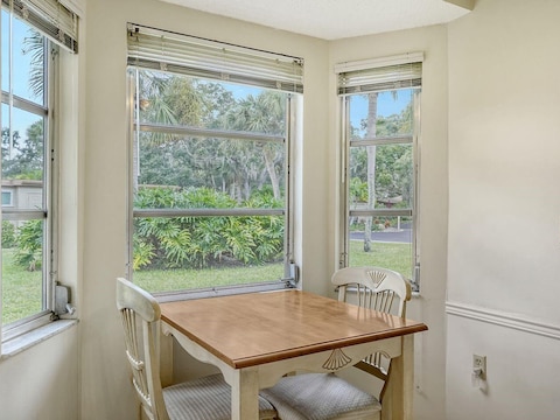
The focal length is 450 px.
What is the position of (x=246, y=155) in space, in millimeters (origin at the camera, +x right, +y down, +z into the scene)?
(-194, -318, 2651)

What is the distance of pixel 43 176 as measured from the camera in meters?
1.92

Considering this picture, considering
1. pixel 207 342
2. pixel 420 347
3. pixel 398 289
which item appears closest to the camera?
pixel 207 342

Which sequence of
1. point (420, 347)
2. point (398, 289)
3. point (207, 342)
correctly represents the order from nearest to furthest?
point (207, 342)
point (398, 289)
point (420, 347)

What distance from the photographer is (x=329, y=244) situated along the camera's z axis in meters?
2.81

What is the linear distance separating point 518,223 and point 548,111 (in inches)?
19.4

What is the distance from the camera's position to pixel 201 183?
250cm

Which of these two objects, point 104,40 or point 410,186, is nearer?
point 104,40

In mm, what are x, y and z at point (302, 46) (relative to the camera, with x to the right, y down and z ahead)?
(137, -979, 2689)

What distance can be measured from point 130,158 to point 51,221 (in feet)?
1.60

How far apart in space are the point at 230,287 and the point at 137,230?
2.03 feet

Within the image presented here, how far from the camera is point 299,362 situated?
1483 millimetres

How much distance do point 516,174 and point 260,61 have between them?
1474 millimetres

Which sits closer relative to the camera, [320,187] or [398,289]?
[398,289]

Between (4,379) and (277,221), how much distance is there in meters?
1.61

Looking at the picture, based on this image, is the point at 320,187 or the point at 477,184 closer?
the point at 477,184

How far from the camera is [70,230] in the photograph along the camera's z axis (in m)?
1.98

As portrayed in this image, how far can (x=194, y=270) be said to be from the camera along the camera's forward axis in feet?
8.14

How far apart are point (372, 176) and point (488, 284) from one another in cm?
92

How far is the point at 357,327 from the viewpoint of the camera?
1.71 metres

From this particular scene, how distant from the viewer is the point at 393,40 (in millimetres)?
2540

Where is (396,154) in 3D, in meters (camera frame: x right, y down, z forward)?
(0.68, -0.32, 2.61)

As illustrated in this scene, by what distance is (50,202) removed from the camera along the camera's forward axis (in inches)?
76.7
